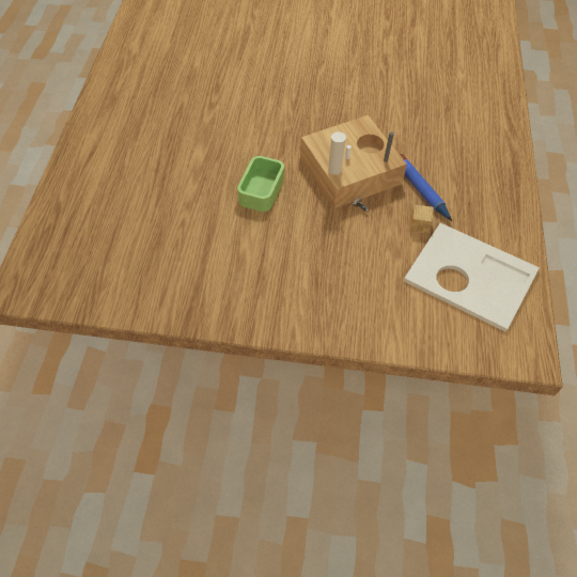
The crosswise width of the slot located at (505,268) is 0.7 in.
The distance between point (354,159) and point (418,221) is 5.2 in.
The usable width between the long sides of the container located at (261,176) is 1.7 in.
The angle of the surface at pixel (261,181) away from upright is 90 degrees.
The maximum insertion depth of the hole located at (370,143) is 0.7 in.
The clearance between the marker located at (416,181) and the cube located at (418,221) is 0.5 in.
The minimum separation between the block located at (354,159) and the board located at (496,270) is 3.6 in.
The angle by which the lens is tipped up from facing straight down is 33 degrees.
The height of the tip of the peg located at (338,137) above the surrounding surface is 2.5 in.
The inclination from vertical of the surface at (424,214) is 89 degrees.
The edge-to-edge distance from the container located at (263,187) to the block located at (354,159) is 1.6 in.
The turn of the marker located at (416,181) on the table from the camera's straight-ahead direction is 29 degrees.
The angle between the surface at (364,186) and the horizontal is 90 degrees.
